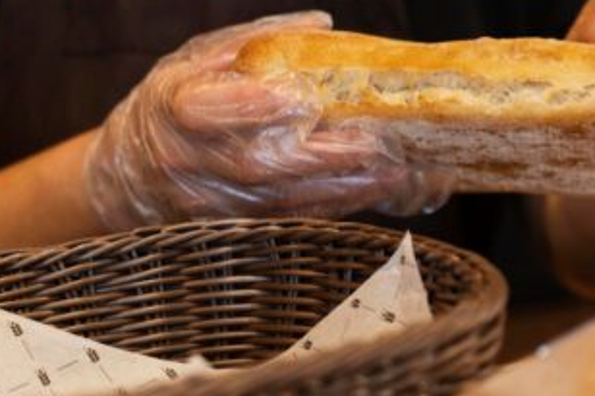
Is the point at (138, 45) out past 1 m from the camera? Yes
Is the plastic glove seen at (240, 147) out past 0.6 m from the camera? Yes
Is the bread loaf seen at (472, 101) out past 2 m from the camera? No
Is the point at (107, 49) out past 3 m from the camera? No
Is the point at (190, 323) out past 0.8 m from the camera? Yes
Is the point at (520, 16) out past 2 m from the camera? No
